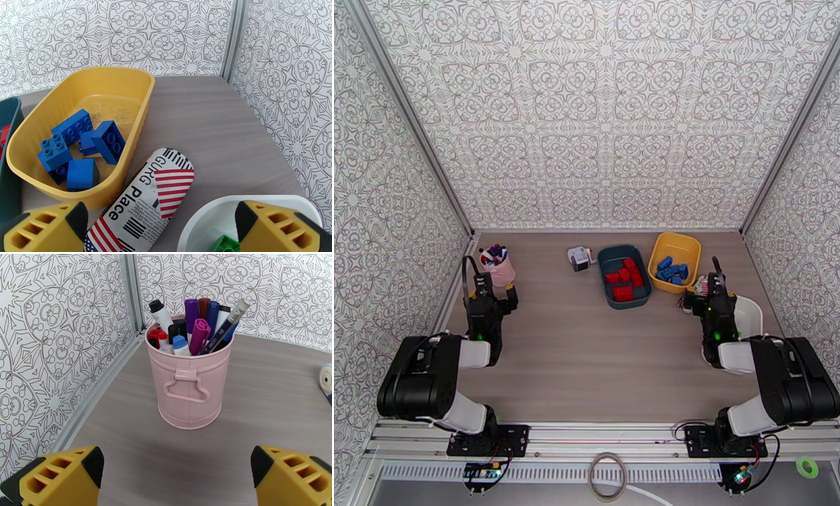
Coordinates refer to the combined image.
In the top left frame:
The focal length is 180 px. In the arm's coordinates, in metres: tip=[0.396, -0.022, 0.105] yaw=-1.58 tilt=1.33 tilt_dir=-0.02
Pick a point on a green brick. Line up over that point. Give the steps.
Green brick: pixel (226, 244)
Spot straight below the gripper: (164, 244)
Gap right in the picture ≈ 0.064 m
Gap up in the picture ≈ -0.009 m
Picture right, in the arm's axes = (cos(yaw), sin(yaw)) = (cos(-1.58), sin(-1.58)) = (-0.009, -1.000)
Picture up, in the arm's axes = (-sin(yaw), cos(yaw)) = (1.000, -0.009)
Move = gap right × picture right + gap up × picture up = 0.064 × (-0.009, -1.000) + (-0.009) × (1.000, -0.009) = (-0.010, -0.064) m
New position = tip + move = (0.396, -0.022) + (-0.010, -0.064) = (0.386, -0.086) m
Distance to move = √((-0.010)² + (-0.064)²) = 0.065 m
Lined up already (within 0.02 m)? 0.065 ≥ 0.02, so no
